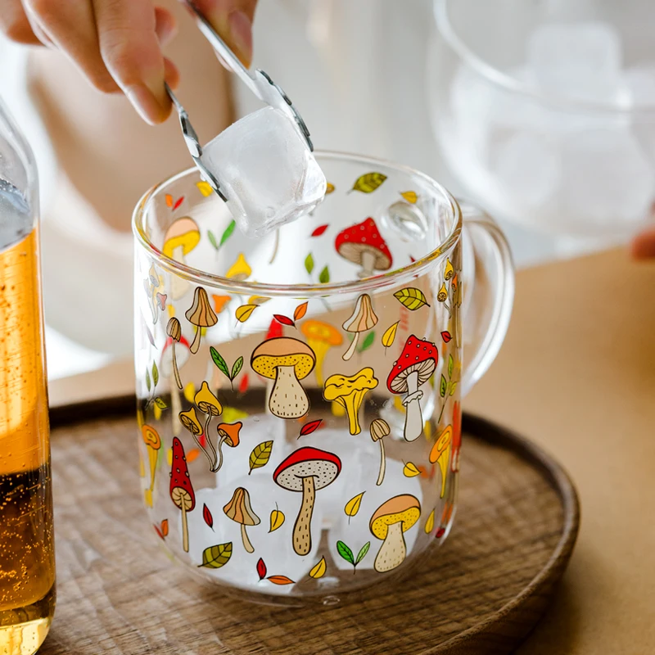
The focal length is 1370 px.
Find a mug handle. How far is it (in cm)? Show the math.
Pixel: (485, 292)
Opposite edges: (467, 392), (487, 215)
Apparent span = √((487 − 467)² + (392 − 215)²) = 178 px
Real span ≈ 5.2 cm
Distance = focal length × real span / apparent span = 1370 × 5.2 / 178 = 40.0 cm
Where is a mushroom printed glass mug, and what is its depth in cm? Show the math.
Pixel: (310, 375)
Opposite edges: (245, 594), (376, 162)
Apparent span = √((376 − 245)² + (594 − 162)²) = 451 px
Real span ≈ 11.5 cm
Distance = focal length × real span / apparent span = 1370 × 11.5 / 451 = 34.9 cm
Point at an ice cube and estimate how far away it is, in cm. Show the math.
Pixel: (264, 170)
Opposite edges: (240, 119), (289, 221)
Apparent span = √((289 − 240)² + (221 − 119)²) = 113 px
Real span ≈ 2.9 cm
Distance = focal length × real span / apparent span = 1370 × 2.9 / 113 = 35.2 cm
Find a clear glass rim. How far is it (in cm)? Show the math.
Pixel: (304, 288)
Opposite edges: (146, 251), (458, 234)
Apparent span = √((458 − 146)² + (251 − 234)²) = 312 px
Real span ≈ 7.5 cm
Distance = focal length × real span / apparent span = 1370 × 7.5 / 312 = 32.9 cm
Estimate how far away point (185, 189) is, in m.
0.371
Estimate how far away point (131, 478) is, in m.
0.429
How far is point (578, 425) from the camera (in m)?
0.462
